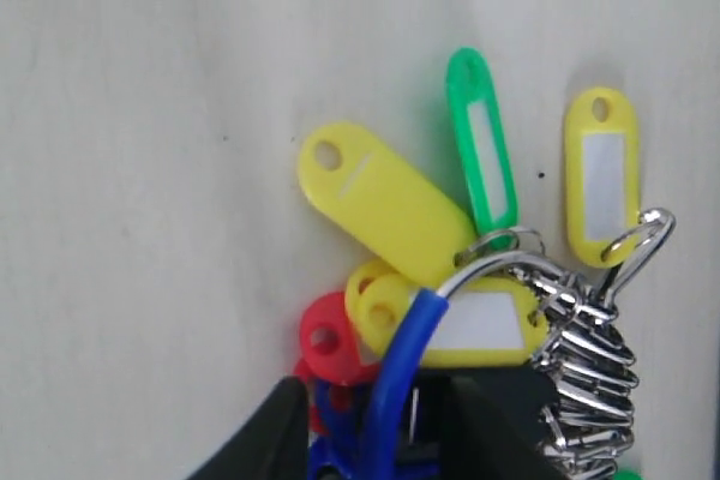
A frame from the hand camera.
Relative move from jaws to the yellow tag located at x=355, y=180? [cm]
I can touch the yellow tag located at x=355, y=180 with my fingertips by moving 0.5 centimetres left, 4.4 centimetres up and 2.6 centimetres forward.
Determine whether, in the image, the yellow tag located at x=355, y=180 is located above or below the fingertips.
The yellow tag located at x=355, y=180 appears above the fingertips in the image.
